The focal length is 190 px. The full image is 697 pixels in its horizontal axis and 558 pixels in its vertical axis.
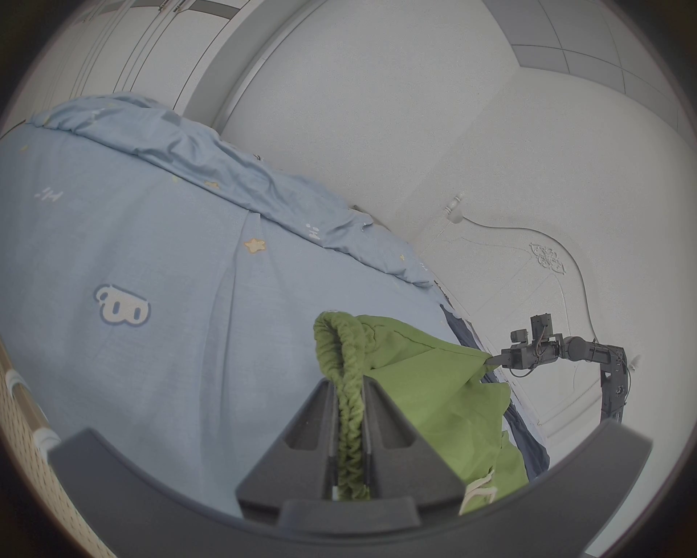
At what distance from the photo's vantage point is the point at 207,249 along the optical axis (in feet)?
0.633

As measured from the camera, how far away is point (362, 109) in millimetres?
1044

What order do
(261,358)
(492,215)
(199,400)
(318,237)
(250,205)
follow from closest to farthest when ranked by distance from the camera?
1. (199,400)
2. (261,358)
3. (250,205)
4. (318,237)
5. (492,215)

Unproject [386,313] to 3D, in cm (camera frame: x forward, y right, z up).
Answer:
(37.9, 7.9, -7.0)

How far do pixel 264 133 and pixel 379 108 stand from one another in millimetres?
828

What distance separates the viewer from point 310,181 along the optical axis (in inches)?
23.26

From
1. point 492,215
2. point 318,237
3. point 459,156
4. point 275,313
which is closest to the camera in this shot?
point 275,313

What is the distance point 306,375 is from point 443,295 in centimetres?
97.2

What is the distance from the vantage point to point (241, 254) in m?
0.228

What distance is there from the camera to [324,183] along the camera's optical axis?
1.325m

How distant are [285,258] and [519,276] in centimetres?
106.5

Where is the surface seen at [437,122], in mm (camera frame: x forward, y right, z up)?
(1206, 751, 1314)

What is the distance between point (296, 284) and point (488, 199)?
51.63 inches

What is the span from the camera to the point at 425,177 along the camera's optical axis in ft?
4.972

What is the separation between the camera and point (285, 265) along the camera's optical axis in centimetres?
27.7

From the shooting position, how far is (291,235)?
1.207ft

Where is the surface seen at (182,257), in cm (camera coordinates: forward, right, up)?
(16.0, -17.7, 2.4)

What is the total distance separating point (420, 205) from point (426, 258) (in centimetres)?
53.1

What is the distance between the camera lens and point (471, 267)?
0.967 metres

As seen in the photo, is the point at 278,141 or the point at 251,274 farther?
the point at 278,141

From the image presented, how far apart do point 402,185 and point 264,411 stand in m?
1.773

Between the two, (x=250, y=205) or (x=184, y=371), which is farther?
(x=250, y=205)

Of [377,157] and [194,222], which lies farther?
[377,157]
